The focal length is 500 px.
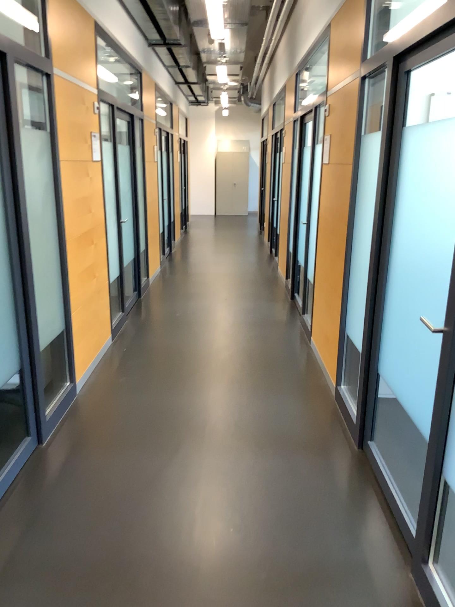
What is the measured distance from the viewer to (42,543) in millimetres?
2146

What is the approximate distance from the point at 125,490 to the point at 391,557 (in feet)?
4.11

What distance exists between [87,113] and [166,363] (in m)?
2.01

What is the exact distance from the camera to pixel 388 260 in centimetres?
244

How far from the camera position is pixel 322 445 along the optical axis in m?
2.92

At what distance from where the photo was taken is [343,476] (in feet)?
8.61

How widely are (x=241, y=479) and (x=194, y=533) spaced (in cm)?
46

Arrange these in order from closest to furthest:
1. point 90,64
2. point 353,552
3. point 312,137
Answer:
point 353,552 < point 90,64 < point 312,137

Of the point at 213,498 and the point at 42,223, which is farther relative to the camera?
the point at 42,223

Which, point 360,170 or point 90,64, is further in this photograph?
point 90,64

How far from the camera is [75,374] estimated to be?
3.68 m

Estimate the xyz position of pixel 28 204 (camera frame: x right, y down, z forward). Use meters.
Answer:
(-1.08, -0.51, 2.74)

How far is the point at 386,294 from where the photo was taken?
248 centimetres

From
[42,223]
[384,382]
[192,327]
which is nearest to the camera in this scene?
[384,382]

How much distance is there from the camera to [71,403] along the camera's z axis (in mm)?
3369

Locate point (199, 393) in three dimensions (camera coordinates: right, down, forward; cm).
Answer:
(-19, 68, 355)

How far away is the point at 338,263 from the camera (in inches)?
134

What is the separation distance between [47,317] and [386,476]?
6.91 ft

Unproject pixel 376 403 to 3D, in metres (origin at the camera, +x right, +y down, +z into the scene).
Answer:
(0.99, 0.70, 3.31)

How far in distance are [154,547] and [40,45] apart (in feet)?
8.99

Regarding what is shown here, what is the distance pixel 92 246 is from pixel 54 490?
1991 mm

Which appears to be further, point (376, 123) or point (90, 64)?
point (90, 64)

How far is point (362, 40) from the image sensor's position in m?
2.91
